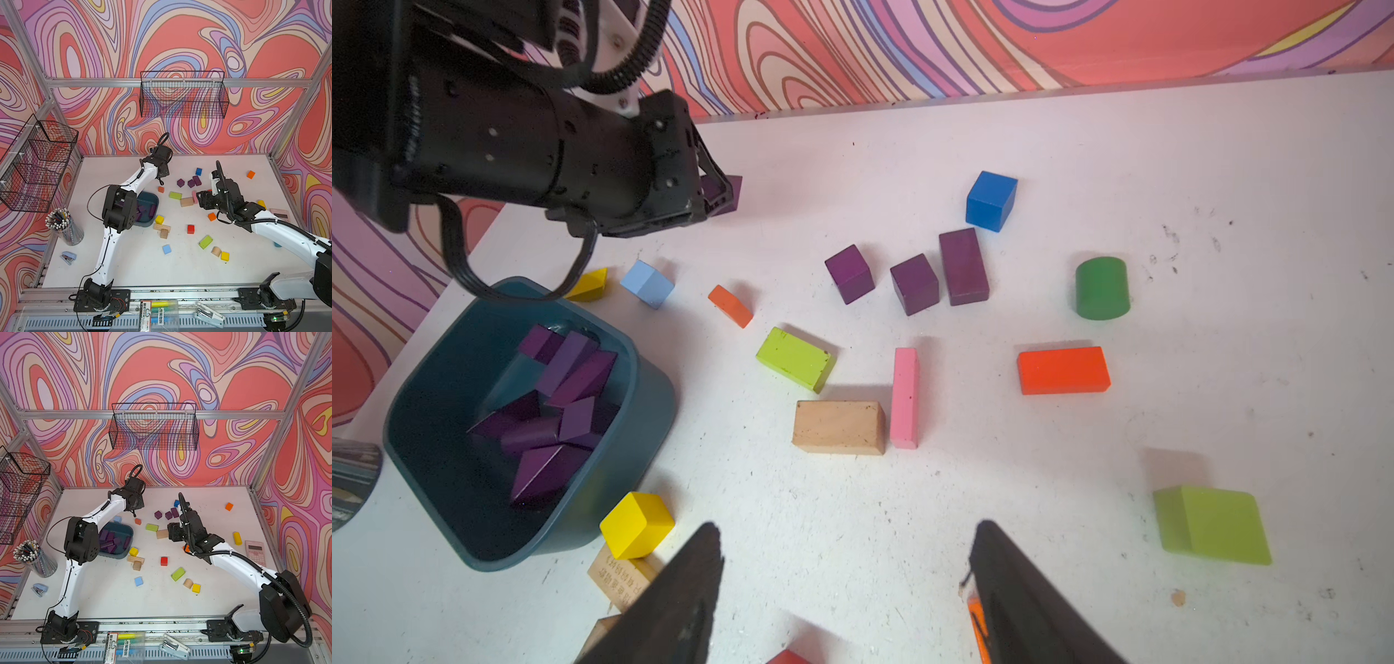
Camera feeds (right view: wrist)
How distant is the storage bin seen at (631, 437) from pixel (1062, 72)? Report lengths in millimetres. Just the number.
515
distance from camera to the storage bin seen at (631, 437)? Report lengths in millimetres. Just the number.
274
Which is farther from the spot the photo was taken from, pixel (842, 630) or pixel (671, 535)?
pixel (671, 535)
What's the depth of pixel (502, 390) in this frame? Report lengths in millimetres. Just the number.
388
